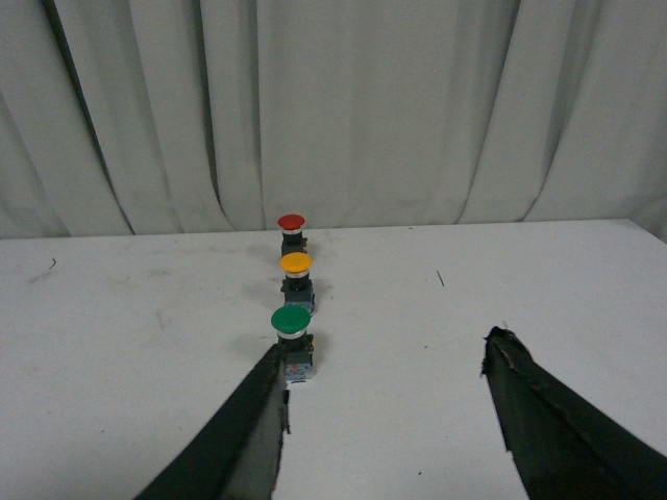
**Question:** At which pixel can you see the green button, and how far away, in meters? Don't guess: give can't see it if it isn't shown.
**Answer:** (290,320), 0.400 m

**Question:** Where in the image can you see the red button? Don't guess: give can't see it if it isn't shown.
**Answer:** (290,222)

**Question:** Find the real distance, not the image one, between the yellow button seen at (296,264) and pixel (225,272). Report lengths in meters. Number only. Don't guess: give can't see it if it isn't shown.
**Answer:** 0.171

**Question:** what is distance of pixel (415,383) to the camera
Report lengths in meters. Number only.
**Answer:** 0.426

